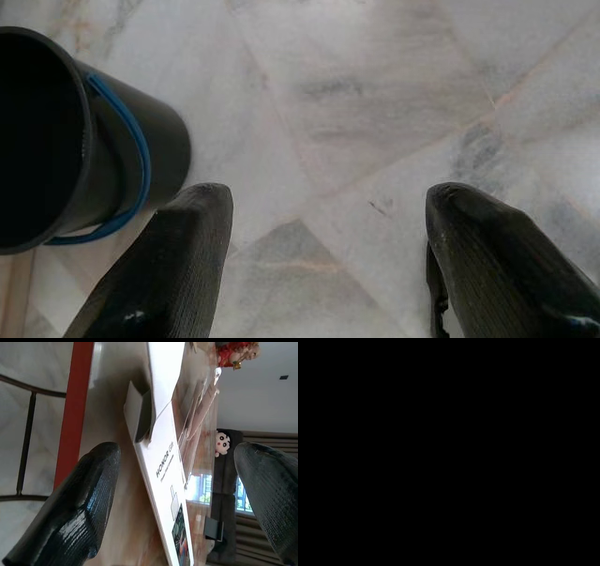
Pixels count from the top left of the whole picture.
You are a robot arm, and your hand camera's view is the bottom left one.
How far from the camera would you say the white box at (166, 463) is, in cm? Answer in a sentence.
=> The estimated depth of the white box at (166, 463) from the camera is 14.4 centimeters.
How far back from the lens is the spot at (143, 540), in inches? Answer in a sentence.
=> Looking through the camera, the spot at (143, 540) is about 7.6 inches away.
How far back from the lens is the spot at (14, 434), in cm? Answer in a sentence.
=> The spot at (14, 434) appears at a camera distance of 79.8 centimeters.
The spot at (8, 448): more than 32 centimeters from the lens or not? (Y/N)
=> Y
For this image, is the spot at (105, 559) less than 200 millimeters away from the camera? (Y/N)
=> Y
